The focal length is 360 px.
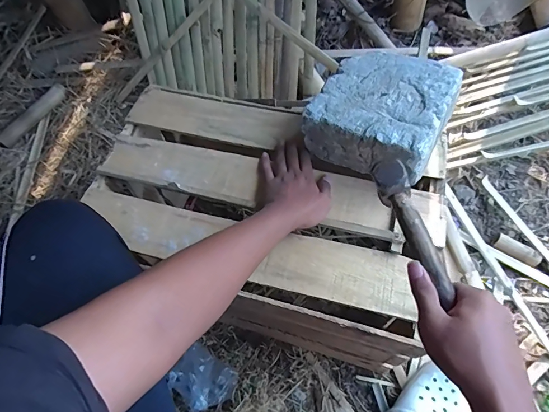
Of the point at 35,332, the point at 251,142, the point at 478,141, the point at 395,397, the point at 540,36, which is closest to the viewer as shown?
the point at 35,332

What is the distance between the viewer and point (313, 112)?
0.562m

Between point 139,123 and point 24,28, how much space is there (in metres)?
0.718

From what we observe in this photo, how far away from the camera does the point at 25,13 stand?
1.128 meters

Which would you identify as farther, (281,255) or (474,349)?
(281,255)

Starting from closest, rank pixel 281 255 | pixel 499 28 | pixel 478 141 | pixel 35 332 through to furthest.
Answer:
1. pixel 35 332
2. pixel 281 255
3. pixel 478 141
4. pixel 499 28

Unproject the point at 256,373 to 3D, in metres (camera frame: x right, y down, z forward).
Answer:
(-0.039, 0.355, 0.774)

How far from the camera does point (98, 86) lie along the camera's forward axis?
1.125m

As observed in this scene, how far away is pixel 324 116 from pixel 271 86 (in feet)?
1.660

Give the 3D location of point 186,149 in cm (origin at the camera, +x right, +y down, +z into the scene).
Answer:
(-16.0, -10.2, 65.9)

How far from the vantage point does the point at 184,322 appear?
341 mm

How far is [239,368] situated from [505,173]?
2.717 ft

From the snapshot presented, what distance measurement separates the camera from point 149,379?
0.310 m

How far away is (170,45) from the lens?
3.185 feet

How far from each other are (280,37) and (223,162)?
18.85 inches

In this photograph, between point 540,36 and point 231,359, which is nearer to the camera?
point 231,359

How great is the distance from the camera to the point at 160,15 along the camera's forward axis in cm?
95.1

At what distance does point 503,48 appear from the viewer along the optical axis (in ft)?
3.333

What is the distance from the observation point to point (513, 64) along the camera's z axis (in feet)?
3.337

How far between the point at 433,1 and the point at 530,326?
1029 millimetres

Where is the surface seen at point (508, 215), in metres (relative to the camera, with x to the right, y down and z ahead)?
(0.588, 0.023, 0.915)

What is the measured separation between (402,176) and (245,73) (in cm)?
76.2
